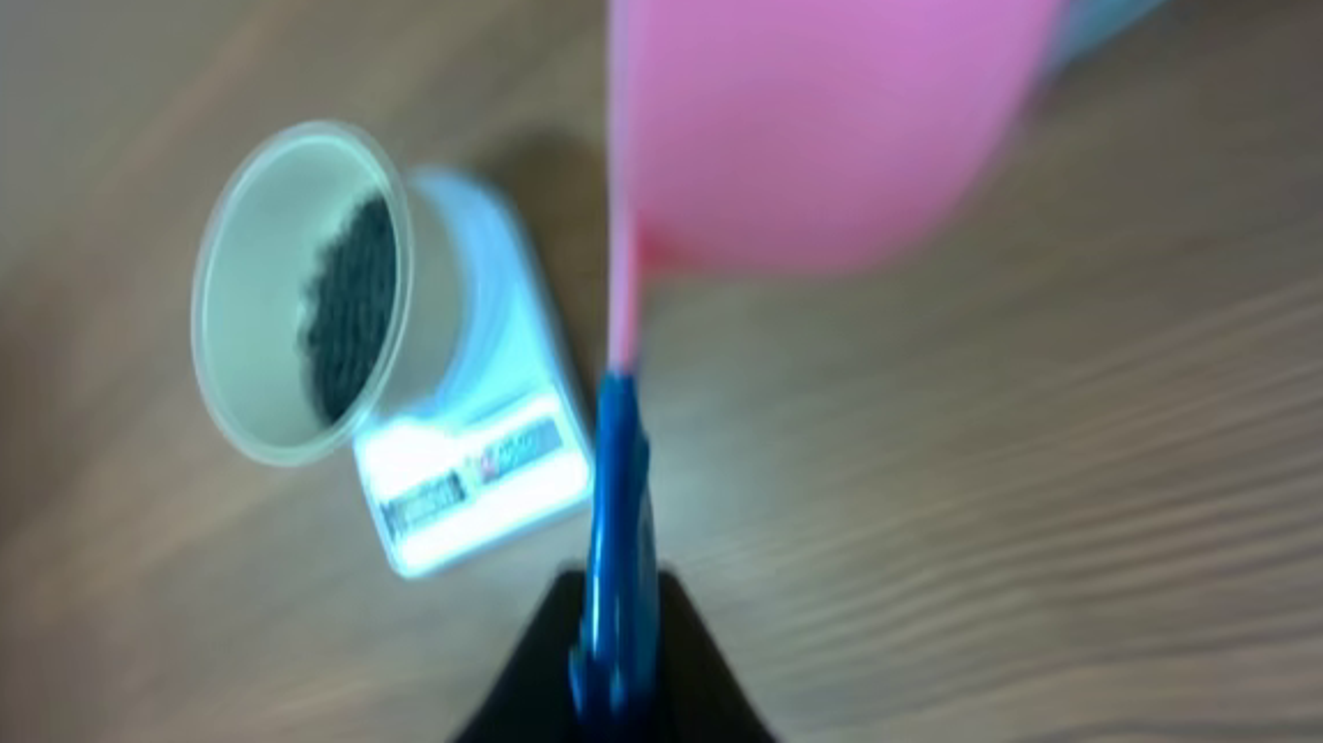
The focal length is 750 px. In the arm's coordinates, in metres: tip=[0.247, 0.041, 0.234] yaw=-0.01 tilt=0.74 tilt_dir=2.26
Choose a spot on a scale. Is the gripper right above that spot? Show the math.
Scale: pixel (477, 463)
Spot straight below the gripper: (929, 475)
Gap right in the image ~ -0.226 m
Gap up in the image ~ -0.003 m
Image right, in the arm's axes = (cos(yaw), sin(yaw)) = (cos(-0.01), sin(-0.01)) = (1.000, -0.010)
Image up, in the arm's axes = (-sin(yaw), cos(yaw)) = (0.010, 1.000)
Move = gap right * image right + gap up * image up = -0.226 * (1.000, -0.010) + (-0.003) * (0.010, 1.000) = (-0.226, -0.001) m
Goal = tip + move = (0.247, 0.041) + (-0.226, -0.001) = (0.021, 0.040) m
Distance to move = sqrt((-0.226)**2 + (-0.001)**2) = 0.226 m
Lined up (within 0.02 m)? 0.226 >= 0.02, so no
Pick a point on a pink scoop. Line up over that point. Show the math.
Pink scoop: pixel (829, 37)
Spot straight below the gripper: (929, 475)
Gap right in the image ~ 0.032 m, ignoring height (the point only appears left of the landing spot because of the viewpoint)
Gap up in the image ~ 0.062 m
Image right, in the arm's axes = (cos(yaw), sin(yaw)) = (cos(-0.01), sin(-0.01)) = (1.000, -0.010)
Image up, in the arm's axes = (-sin(yaw), cos(yaw)) = (0.010, 1.000)
Move = gap right * image right + gap up * image up = 0.032 * (1.000, -0.010) + 0.062 * (0.010, 1.000) = (0.033, 0.062) m
Goal = tip + move = (0.247, 0.041) + (0.033, 0.062) = (0.280, 0.103) m
Distance to move = sqrt(0.033**2 + 0.062**2) = 0.070 m
Lined up already (within 0.02 m)? 0.070 >= 0.02, so no
